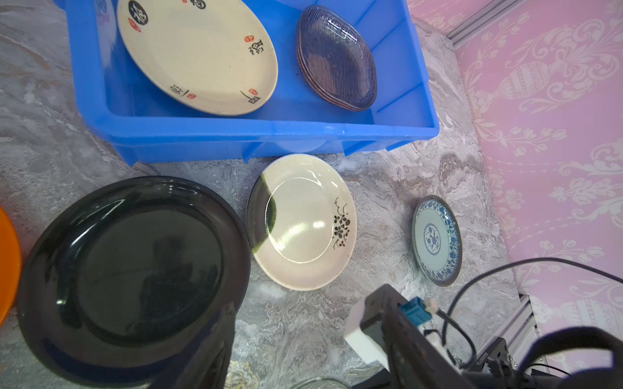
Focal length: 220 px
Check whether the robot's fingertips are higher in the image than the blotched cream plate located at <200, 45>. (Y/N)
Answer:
N
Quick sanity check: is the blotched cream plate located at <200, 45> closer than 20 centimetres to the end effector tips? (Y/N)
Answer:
N
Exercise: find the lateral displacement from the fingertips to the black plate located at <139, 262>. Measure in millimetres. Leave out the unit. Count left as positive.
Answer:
140
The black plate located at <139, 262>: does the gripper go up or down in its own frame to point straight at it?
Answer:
down
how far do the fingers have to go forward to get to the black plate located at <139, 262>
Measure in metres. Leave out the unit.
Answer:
0.07
